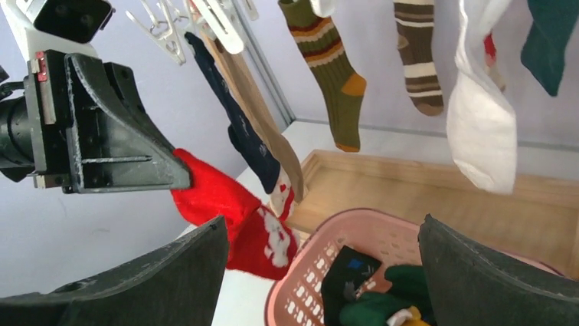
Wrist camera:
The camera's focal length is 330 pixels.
How far forward must the end effector still travel before its fingertips draw level with the basket at (364,229) in cm? Round it. Just the number.
=> 15
Compute the lateral displacement of the white sock at (481,118) from the center of the fingertips. In cm, please. Round it.
=> right: 14
How should I move, left or right, to get my gripper in line with the basket at (364,229)?
=> right
Give me the range from the camera to the white sock at (481,118). In cm, please. Round it. Just the number.
=> 29
